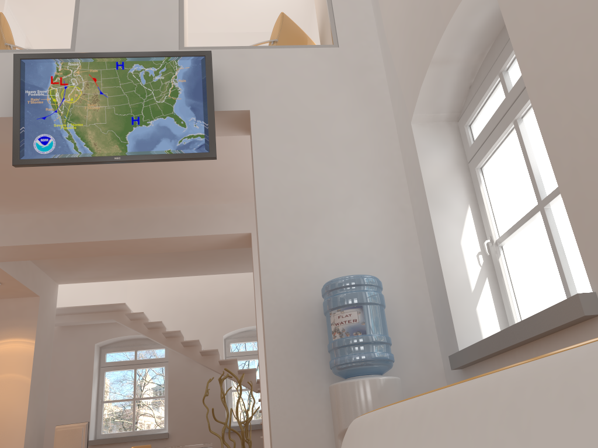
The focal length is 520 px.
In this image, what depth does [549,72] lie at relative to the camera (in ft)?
6.66

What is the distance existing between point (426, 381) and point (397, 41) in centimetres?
244

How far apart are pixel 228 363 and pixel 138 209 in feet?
11.7

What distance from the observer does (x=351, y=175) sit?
3812mm

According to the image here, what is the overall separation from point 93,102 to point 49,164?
0.53m

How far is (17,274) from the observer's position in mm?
7001

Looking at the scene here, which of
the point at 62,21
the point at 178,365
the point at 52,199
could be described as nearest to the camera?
the point at 62,21

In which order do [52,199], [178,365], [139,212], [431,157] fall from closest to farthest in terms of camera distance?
[431,157] → [52,199] → [139,212] → [178,365]

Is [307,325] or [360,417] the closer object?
[360,417]

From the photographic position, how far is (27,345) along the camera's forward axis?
24.4ft

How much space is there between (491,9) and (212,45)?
225cm

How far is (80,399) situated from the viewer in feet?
29.4

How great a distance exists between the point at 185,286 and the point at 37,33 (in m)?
6.39

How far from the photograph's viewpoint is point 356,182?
379 centimetres

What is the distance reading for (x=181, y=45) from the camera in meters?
4.18

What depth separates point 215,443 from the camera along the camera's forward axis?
8.86 m

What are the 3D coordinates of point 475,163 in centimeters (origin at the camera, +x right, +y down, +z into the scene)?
(117, -40, 342)

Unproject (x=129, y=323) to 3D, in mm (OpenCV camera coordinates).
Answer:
(-2914, 1710, 8896)

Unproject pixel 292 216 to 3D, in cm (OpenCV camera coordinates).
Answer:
(-4, -5, 364)

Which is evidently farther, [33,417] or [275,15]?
[33,417]

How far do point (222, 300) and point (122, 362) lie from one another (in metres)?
2.15

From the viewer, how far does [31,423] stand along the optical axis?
7177mm
